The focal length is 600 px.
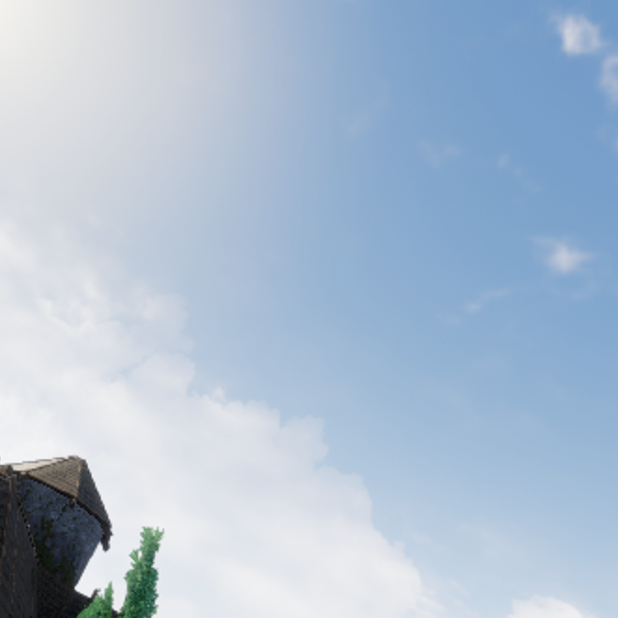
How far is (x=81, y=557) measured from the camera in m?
27.1

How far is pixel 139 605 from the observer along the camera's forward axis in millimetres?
17324

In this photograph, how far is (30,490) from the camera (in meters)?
26.4

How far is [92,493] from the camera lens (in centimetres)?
2844
